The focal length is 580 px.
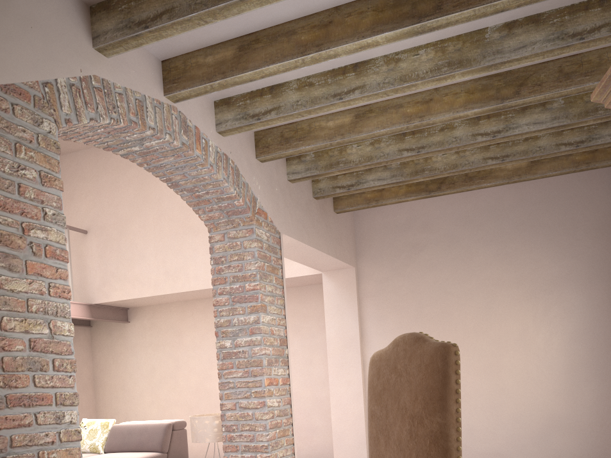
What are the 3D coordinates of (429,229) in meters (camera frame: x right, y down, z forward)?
(1.29, 0.00, 6.22)

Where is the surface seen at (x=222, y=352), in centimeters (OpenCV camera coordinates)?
(-62, 90, 426)

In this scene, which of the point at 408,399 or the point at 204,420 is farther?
the point at 204,420

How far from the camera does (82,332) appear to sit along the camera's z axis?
8484mm

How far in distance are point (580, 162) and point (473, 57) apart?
7.32 ft

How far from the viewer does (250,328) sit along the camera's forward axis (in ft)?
13.8

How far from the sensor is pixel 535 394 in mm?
5434

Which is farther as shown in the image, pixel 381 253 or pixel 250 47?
pixel 381 253

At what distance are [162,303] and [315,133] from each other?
183 inches

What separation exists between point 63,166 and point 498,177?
5.78 metres

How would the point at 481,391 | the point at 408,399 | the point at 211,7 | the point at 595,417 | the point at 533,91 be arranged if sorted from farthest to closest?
the point at 481,391, the point at 595,417, the point at 533,91, the point at 211,7, the point at 408,399

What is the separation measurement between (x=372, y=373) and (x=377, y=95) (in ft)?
6.44

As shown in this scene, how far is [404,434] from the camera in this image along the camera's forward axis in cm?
199

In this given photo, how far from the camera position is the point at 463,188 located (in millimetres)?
5516

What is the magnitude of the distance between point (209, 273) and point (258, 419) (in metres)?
3.35

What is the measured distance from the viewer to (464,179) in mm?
5529

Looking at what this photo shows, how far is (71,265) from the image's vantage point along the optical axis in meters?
7.66

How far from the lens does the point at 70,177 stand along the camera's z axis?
8324 millimetres

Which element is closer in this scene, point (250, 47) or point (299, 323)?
point (250, 47)

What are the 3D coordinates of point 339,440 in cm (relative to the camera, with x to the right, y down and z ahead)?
(36, 226, 603)

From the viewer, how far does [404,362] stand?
208cm

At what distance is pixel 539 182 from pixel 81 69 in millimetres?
4389

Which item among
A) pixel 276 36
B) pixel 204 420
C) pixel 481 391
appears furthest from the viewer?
pixel 481 391
